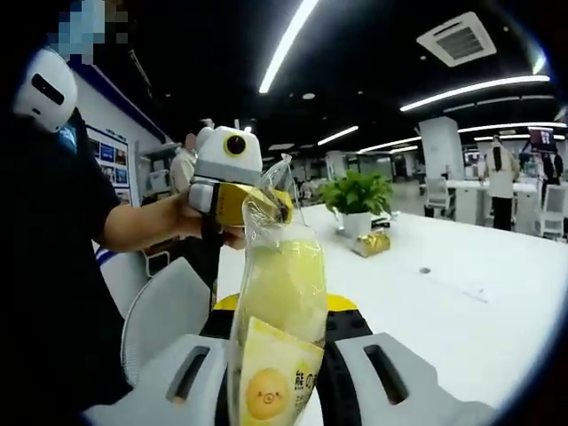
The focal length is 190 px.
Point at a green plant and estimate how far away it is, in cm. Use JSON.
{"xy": [358, 193], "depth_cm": 77.3}
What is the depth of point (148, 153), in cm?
209.4
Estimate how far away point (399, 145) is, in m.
4.504
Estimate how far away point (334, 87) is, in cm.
291.2
